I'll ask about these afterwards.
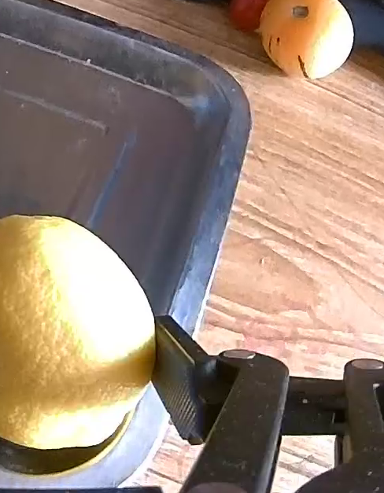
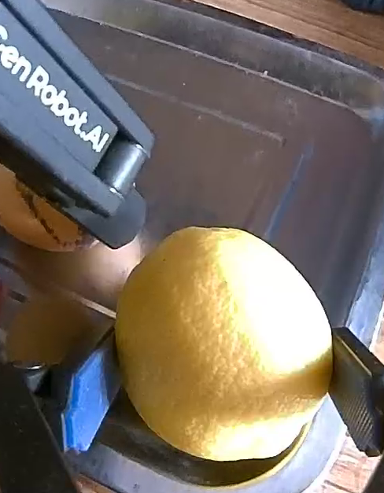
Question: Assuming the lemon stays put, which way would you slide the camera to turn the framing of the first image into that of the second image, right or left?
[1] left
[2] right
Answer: [1] left

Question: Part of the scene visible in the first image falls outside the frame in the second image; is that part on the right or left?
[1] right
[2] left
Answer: [1] right

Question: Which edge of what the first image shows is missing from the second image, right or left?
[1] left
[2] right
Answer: [2] right

